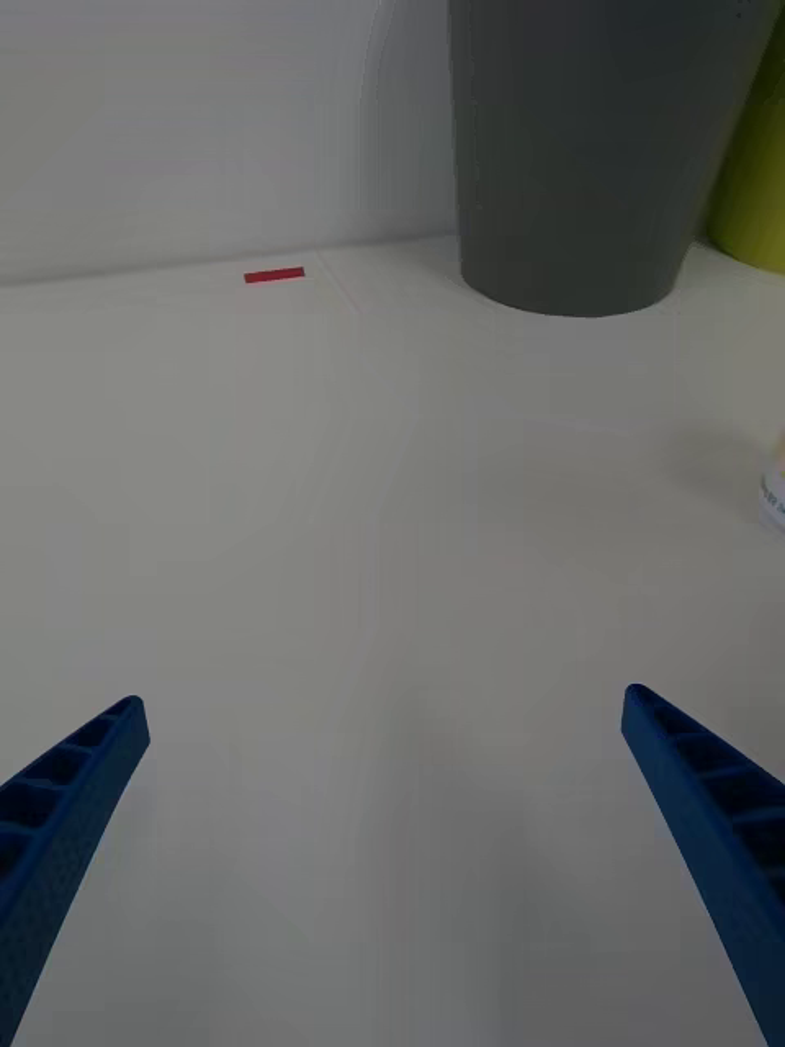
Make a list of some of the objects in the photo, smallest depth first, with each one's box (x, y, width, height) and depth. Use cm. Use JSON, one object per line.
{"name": "gray pot", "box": [451, 0, 329, 316], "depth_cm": 35.0}
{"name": "red tape strip", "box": [244, 267, 62, 18], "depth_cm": 49.3}

